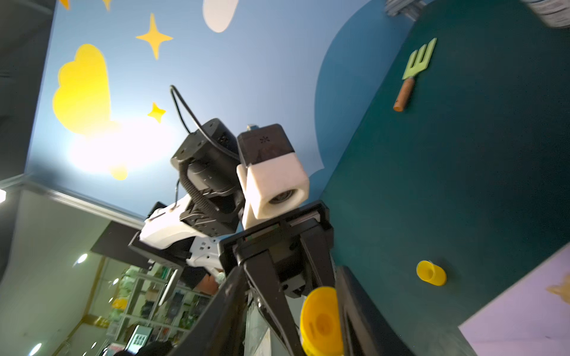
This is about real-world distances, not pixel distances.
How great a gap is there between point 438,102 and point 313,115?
0.342 metres

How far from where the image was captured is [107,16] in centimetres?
54.7

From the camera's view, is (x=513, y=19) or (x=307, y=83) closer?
(x=513, y=19)

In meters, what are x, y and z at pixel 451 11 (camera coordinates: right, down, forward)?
(0.393, -0.340, 0.468)

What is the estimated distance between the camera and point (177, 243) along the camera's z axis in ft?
1.274

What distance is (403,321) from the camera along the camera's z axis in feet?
1.022

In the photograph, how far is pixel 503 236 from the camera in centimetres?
24.3

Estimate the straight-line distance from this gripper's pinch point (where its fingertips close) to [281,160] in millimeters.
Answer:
60

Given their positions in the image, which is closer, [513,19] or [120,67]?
[513,19]

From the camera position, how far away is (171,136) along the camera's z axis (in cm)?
64.8

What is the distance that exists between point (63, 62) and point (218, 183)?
2.372 feet

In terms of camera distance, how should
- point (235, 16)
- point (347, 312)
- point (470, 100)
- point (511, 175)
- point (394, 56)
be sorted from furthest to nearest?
point (394, 56)
point (235, 16)
point (470, 100)
point (511, 175)
point (347, 312)

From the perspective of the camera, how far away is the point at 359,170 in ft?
1.867

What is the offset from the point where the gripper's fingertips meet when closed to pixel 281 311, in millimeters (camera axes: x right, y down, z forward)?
(-7, 42, 43)

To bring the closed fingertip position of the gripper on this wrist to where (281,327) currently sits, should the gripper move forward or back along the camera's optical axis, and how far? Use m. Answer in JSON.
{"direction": "forward", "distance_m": 0.038}

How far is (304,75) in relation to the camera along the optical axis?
630 millimetres

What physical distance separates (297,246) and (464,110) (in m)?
0.386

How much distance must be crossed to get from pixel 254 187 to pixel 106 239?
100.6 centimetres

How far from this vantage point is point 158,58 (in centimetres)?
58.5

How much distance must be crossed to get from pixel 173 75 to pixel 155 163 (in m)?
0.278

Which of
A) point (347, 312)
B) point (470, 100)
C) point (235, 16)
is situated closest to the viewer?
point (347, 312)

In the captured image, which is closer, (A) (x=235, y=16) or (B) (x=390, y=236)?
(B) (x=390, y=236)

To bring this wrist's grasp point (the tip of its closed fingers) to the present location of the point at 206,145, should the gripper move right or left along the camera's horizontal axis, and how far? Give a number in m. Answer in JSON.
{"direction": "left", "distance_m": 0.084}

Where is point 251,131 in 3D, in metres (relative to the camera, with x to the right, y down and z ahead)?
(-0.021, -0.021, 0.128)

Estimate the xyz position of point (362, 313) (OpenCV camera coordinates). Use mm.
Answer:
(25, 45, 66)

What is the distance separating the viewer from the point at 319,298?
104mm

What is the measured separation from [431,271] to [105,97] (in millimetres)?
887
